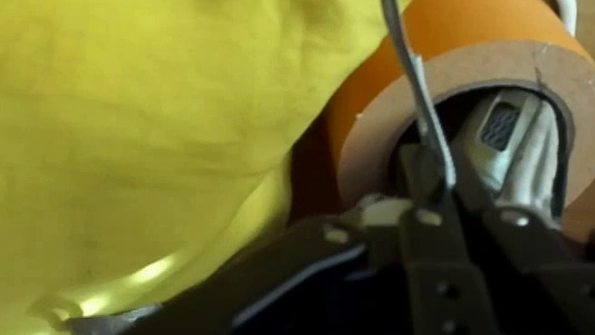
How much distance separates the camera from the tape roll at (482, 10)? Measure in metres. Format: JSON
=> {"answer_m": 0.245}
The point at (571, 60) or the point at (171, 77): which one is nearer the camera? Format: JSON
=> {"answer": "point at (171, 77)"}
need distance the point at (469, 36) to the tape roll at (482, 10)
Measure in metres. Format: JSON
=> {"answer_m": 0.018}
